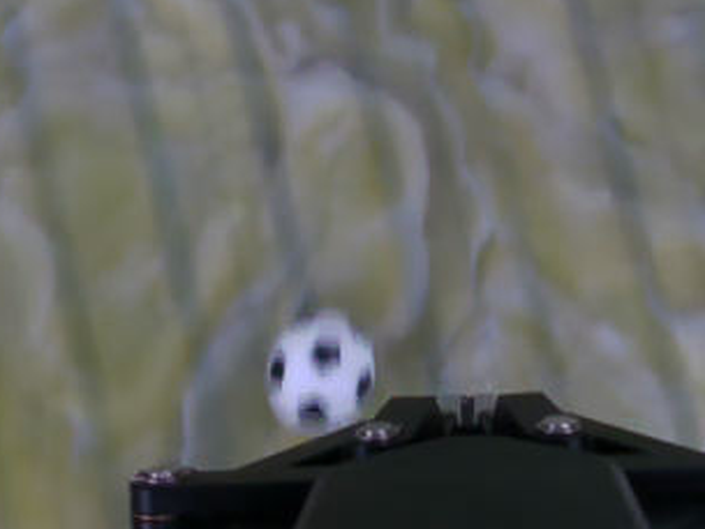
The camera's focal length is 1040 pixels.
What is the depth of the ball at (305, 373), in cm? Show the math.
True size ≈ 3.4 cm
Edge pixels: (266, 373), (373, 373)
Apparent size = 373 - 266 = 107 px
Distance from the camera = focal length * true size / apparent size = 1040 * 3.4 / 107 = 33.0 cm
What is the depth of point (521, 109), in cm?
36.7
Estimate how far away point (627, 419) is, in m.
0.363
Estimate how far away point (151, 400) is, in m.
0.369
